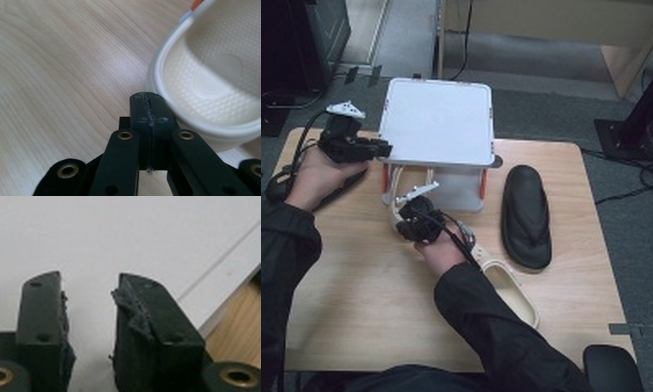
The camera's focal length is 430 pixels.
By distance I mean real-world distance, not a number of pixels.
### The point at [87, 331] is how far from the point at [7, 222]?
48mm.

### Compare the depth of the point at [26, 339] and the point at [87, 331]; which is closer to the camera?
The point at [26, 339].

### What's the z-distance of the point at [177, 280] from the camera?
133mm.

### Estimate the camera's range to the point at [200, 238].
153mm.

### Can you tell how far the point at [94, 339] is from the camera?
109mm.

